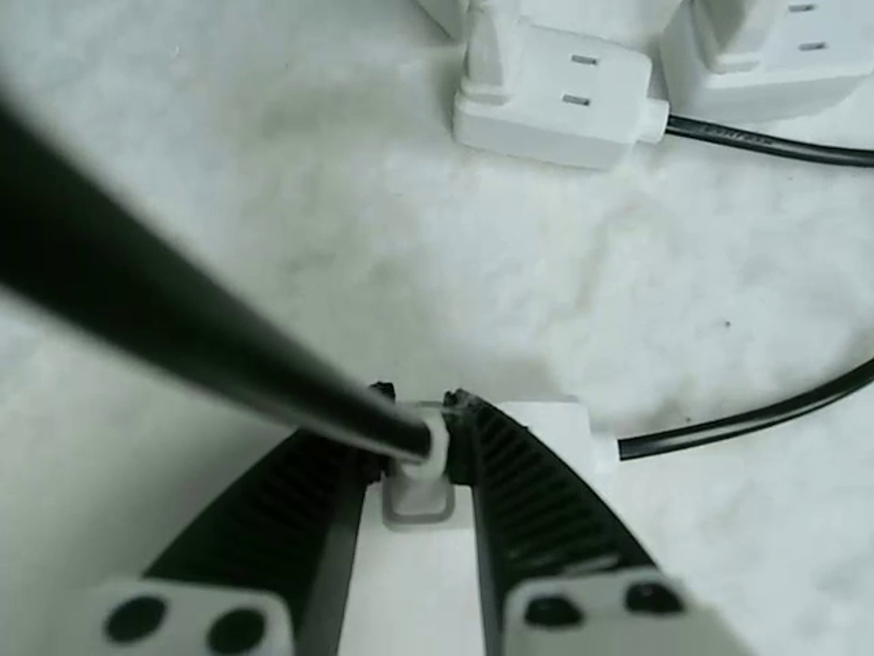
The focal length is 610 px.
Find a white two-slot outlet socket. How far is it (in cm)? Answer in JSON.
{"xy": [553, 96], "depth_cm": 16.0}
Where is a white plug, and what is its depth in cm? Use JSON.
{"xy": [417, 496], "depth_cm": 12.4}
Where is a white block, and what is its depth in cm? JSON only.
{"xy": [553, 417], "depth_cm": 14.4}
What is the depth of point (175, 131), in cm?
18.0
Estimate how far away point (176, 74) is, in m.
0.184
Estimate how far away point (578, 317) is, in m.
0.166
